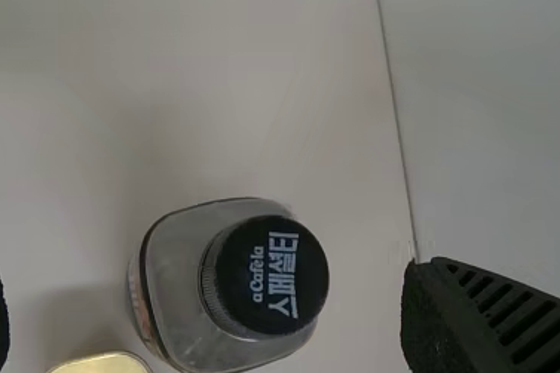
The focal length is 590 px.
The width of the black cap is 4.1 cm.
Relative to the camera, the black cap sits at a depth of 18.0 cm.
